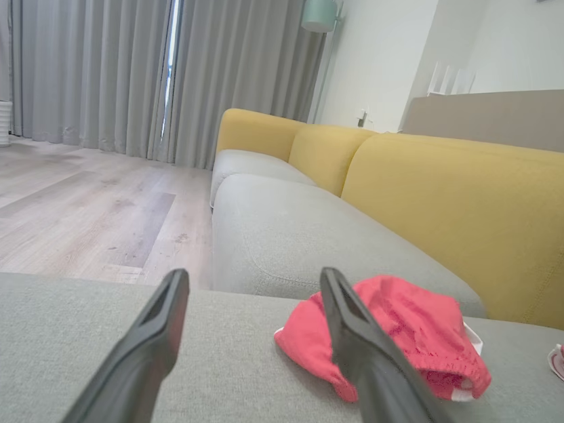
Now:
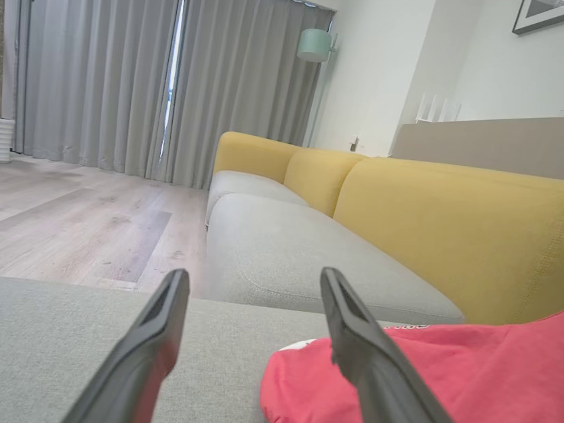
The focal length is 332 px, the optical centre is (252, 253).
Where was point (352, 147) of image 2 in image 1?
[360, 122]
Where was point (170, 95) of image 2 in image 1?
[169, 72]
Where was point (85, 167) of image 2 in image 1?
[86, 149]
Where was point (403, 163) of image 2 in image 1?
[414, 139]
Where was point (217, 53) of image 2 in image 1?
[218, 25]
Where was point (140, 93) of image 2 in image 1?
[139, 70]
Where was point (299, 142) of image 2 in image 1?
[304, 117]
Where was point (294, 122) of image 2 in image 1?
[299, 96]
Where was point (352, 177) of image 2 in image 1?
[361, 155]
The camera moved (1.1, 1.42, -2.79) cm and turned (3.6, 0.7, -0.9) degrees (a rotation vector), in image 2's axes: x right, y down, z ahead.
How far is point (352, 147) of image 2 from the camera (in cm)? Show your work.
Same point in image 1: (360, 122)
Lens distortion: small
With the camera's turn undone = (360, 122) rotated by (-3.6, -0.7, 0.9) degrees = (355, 148)
Shift in x = 355 - 352 = 3 px, too small to triangulate
Depth ~ 234.4 cm
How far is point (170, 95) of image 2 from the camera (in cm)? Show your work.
Same point in image 1: (169, 72)
Lens distortion: small
With the camera's turn undone = (169, 72) rotated by (-3.6, -0.7, 0.9) degrees = (170, 96)
Shift in y = 96 - 95 = 1 px, too small to triangulate
Depth ~ 331.4 cm
